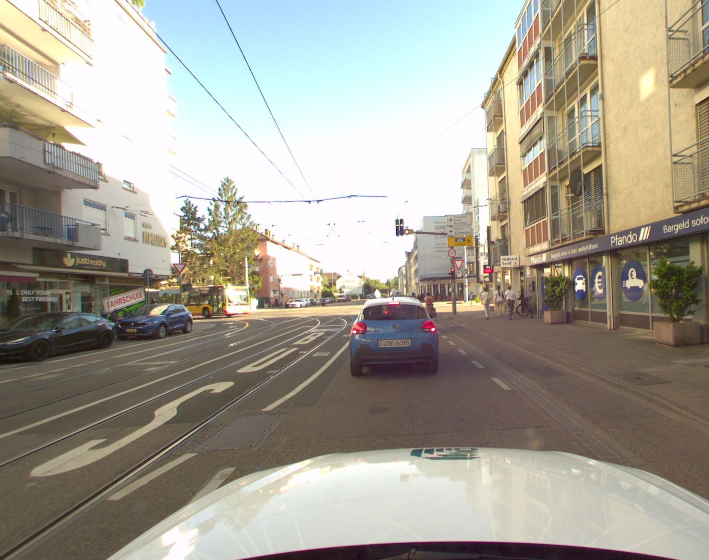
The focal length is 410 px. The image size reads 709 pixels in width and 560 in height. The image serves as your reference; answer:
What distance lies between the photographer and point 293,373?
864 cm

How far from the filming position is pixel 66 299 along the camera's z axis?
76.3 ft

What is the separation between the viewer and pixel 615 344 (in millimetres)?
8658

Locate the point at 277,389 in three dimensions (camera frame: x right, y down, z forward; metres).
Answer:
(-1.18, 1.79, 7.19)

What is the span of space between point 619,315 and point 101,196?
2490 cm

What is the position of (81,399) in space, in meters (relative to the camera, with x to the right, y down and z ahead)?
(-4.21, 1.90, 7.59)

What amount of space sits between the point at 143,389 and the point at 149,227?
22.5m

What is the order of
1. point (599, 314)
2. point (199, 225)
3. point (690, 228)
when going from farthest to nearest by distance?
point (199, 225)
point (599, 314)
point (690, 228)

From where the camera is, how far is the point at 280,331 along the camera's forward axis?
1931 centimetres

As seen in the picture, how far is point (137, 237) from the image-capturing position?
2707 centimetres

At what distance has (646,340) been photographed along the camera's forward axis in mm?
8635

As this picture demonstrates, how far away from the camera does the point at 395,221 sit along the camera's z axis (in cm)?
2732

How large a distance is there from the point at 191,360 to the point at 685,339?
1184 centimetres

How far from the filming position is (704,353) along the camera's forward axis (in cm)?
661

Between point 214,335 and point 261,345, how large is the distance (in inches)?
253

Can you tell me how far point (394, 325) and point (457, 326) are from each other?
11.9m

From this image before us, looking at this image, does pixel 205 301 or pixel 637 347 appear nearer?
pixel 637 347

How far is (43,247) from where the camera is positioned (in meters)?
20.3

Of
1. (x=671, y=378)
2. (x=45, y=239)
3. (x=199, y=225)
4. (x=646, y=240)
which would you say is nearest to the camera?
(x=671, y=378)

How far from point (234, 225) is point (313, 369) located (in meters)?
59.9

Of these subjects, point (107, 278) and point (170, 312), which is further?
point (107, 278)

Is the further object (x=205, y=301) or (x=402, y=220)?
(x=205, y=301)

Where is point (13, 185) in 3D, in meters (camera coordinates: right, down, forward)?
(-13.86, -3.89, 20.86)
